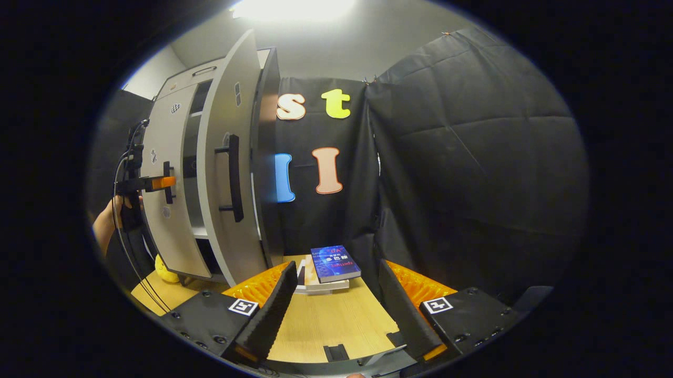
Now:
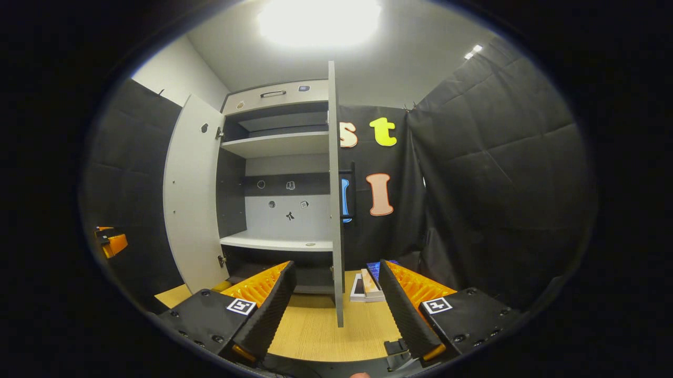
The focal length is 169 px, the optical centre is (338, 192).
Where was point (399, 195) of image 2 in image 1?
[350, 171]
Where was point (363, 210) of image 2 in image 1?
[307, 187]
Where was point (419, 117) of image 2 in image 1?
[378, 89]
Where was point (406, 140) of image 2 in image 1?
[361, 113]
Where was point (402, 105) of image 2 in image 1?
[362, 77]
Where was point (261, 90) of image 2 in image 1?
[195, 68]
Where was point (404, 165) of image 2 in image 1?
[357, 139]
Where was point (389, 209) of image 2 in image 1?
[338, 186]
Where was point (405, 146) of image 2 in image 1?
[360, 119]
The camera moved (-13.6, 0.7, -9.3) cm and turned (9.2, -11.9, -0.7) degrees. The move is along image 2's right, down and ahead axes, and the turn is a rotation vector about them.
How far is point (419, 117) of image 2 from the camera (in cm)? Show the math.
In image 1: (378, 89)
Lens distortion: too large to triangulate
Depth by eye: about 103.3 cm
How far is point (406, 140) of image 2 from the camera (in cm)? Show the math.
In image 1: (361, 113)
Lens distortion: too large to triangulate
Depth by eye: about 118.9 cm
